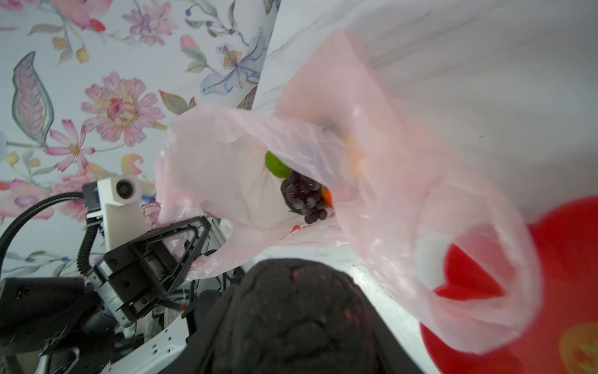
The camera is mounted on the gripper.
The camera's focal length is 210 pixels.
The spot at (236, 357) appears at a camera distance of 5.5 centimetres.
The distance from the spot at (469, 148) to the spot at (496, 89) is 6.4 centimetres.
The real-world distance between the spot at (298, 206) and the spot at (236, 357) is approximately 27.6 centimetres.
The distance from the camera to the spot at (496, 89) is 23.2 centimetres.
